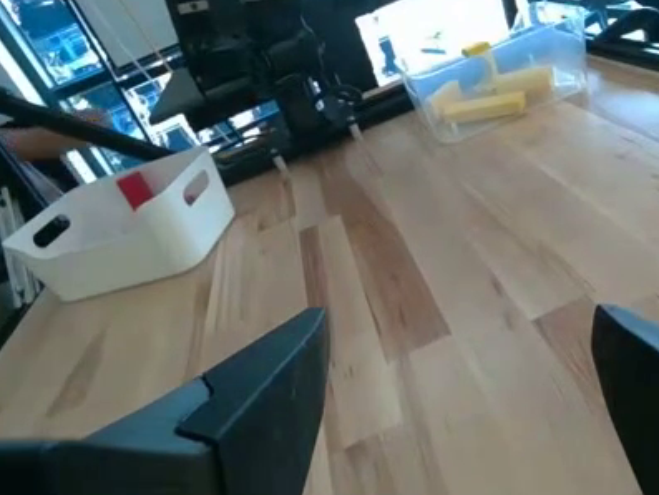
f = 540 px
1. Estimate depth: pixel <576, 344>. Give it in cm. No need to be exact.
28 cm
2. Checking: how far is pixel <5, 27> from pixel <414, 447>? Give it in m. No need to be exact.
3.67 m
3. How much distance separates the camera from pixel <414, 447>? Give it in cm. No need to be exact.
27 cm
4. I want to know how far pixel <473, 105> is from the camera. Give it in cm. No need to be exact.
55 cm
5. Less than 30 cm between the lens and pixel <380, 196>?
nope
